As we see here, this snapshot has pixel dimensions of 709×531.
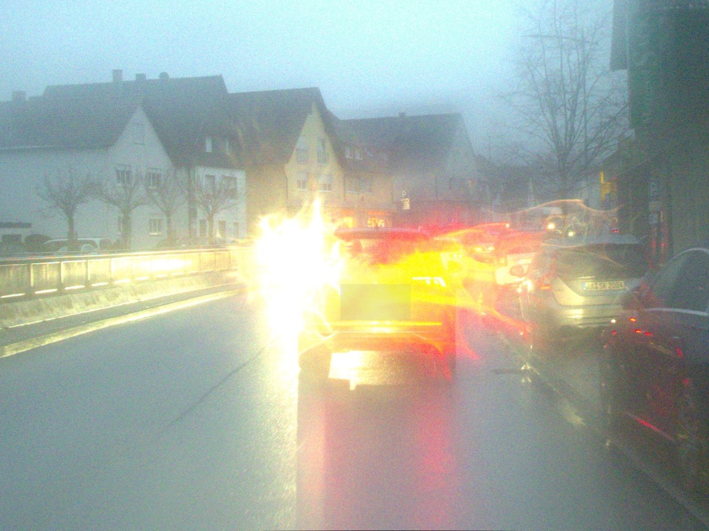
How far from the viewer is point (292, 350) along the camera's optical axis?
53.5 feet

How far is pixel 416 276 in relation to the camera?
16.3 metres

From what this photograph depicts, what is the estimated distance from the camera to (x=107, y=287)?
28809 millimetres

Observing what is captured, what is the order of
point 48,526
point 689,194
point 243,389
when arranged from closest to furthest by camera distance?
point 48,526, point 243,389, point 689,194

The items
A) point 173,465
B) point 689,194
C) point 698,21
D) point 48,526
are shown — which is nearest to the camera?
point 48,526

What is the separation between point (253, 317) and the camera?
53.3 ft

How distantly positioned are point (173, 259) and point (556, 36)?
13.9m

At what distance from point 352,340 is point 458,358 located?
1159mm

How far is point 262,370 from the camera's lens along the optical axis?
16.7m

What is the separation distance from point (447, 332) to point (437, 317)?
0.20m

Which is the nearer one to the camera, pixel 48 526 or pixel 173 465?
pixel 48 526

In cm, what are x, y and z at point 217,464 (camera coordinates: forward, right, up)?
(1033, -93, -134)

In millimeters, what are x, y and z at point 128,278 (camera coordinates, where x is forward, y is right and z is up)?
(30742, -4565, -250)

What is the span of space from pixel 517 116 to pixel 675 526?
16511mm

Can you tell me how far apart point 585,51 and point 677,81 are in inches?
481

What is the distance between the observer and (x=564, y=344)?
19.1m

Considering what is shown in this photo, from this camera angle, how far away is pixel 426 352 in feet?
53.3

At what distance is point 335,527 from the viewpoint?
26.5 ft

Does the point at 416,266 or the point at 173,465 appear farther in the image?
the point at 416,266

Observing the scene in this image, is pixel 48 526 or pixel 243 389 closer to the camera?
pixel 48 526

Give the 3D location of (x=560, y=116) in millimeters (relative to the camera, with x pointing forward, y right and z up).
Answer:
(24680, 3363, 2420)

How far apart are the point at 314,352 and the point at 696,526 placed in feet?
27.5

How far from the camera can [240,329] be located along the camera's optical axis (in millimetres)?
16204
